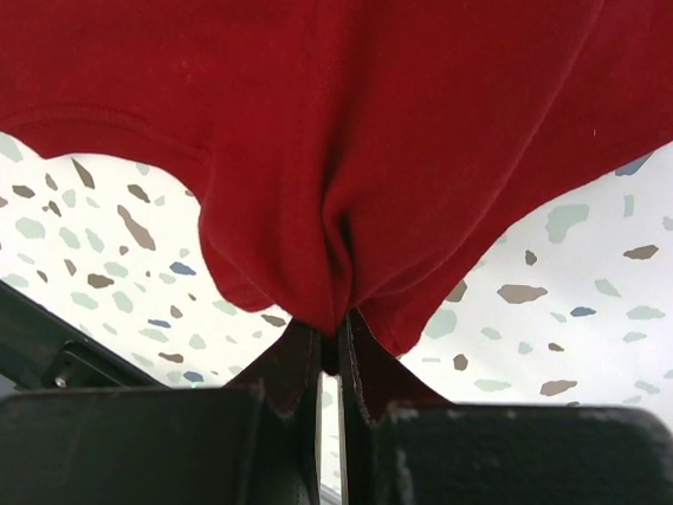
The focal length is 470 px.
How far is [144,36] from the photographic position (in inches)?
7.28

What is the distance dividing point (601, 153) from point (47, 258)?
309 millimetres

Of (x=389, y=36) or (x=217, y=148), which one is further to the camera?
(x=217, y=148)

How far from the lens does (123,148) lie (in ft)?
0.716

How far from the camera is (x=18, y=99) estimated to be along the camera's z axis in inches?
8.37

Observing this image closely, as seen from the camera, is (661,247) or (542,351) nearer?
(661,247)

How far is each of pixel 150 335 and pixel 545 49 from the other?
285mm

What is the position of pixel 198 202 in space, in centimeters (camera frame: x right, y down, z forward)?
(-7.1, -2.6, 23.9)

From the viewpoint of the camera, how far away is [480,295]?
0.236 meters

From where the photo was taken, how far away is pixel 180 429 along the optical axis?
32 millimetres

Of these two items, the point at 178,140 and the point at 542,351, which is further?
the point at 542,351

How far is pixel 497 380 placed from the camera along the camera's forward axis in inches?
10.66

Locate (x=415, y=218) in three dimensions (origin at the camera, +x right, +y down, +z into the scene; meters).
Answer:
(0.027, -0.012, 0.158)

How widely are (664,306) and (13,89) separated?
319 mm

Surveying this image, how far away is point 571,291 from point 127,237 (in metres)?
0.239

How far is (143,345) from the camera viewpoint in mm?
326

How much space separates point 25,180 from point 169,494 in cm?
28.4

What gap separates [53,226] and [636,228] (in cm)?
30.6

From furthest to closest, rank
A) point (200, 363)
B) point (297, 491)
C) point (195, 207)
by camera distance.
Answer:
1. point (200, 363)
2. point (195, 207)
3. point (297, 491)

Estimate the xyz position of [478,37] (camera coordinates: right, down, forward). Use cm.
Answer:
(4.5, -6.8, 14.7)

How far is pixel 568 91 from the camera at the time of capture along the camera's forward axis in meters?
0.165

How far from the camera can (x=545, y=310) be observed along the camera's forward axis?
234 mm

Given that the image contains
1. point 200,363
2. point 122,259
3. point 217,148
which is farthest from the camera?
point 200,363
